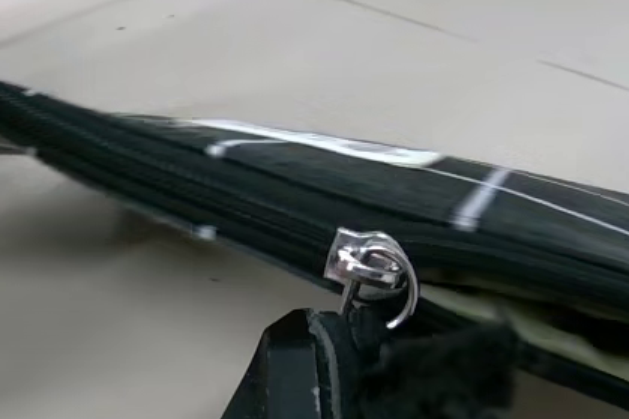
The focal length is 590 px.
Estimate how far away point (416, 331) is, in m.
0.086
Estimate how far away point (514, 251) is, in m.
0.085
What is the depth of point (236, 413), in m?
0.072
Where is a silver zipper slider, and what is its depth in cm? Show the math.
Location: (367, 266)
Opposite edges: (327, 260), (418, 293)
Size in pixels = sqrt((418 - 327)^2 + (293 - 260)^2) = 97 px
True size ≈ 1.4 cm
Distance = focal length * true size / size in pixels = 590 * 1.4 / 97 = 8.5 cm
